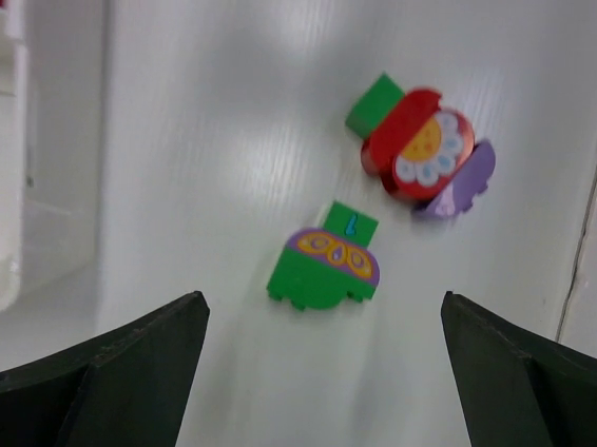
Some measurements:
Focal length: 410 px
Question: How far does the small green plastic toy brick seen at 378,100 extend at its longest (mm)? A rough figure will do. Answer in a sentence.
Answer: It's about 39 millimetres long.

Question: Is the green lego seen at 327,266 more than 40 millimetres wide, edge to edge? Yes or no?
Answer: yes

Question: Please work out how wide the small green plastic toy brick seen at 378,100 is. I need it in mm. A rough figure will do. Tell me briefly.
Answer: 19 millimetres

